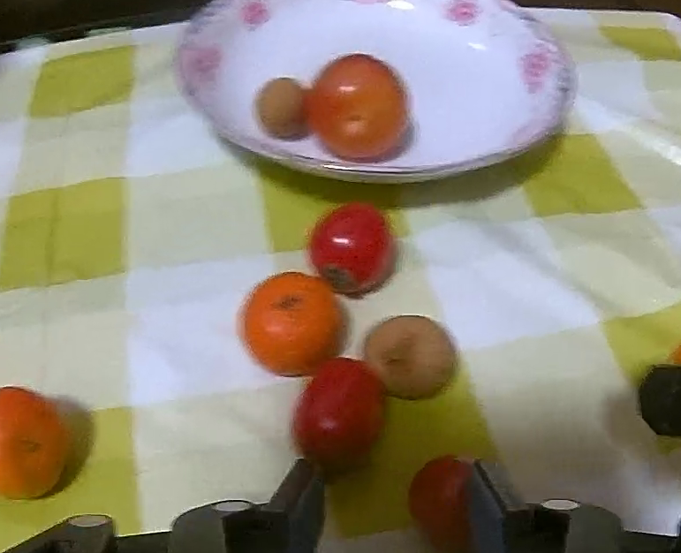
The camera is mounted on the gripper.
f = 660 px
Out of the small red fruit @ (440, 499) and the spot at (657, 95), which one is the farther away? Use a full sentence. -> Seen from the camera, of the small red fruit @ (440, 499) and the spot at (657, 95) the further one is the spot at (657, 95).
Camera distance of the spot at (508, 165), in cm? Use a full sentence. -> The spot at (508, 165) has a depth from the camera of 29.5 centimetres.
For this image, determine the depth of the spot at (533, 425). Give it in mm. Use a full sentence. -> In this image, the depth of the spot at (533, 425) is roughly 211 millimetres.
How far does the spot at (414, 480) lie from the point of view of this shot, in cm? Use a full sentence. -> The distance between the lens and the spot at (414, 480) is 18.4 centimetres.
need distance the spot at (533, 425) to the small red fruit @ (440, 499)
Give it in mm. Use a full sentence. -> Measured point to point, the spot at (533, 425) and the small red fruit @ (440, 499) are 54 millimetres apart.
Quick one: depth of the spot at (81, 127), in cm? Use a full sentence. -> The camera sees the spot at (81, 127) at a depth of 30.3 centimetres.
